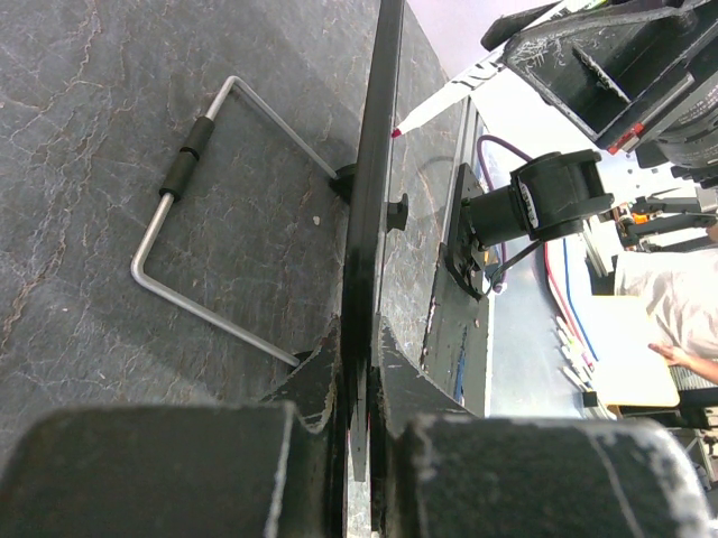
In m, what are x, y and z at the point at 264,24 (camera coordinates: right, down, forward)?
(-0.074, -0.180, 0.319)

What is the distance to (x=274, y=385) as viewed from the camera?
0.24 meters

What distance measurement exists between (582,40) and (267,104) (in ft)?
0.63

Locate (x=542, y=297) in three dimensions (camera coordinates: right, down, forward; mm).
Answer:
(310, 48, 770)

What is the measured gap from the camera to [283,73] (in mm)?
322

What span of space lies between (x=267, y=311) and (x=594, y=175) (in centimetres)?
36.7

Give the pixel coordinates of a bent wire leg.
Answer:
(190, 156)

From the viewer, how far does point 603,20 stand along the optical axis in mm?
193

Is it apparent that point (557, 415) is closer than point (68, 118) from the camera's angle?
No

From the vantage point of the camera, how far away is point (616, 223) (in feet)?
4.63

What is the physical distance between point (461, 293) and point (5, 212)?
1.307 ft

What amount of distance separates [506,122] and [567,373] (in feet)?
1.50

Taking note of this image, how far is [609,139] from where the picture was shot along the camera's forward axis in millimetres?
230

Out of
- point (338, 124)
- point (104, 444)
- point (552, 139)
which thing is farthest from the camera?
point (552, 139)

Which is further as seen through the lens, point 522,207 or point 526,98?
point 526,98

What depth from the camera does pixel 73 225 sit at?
17.6 cm

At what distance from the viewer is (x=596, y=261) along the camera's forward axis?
1.45 meters

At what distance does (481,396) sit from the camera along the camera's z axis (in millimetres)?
447
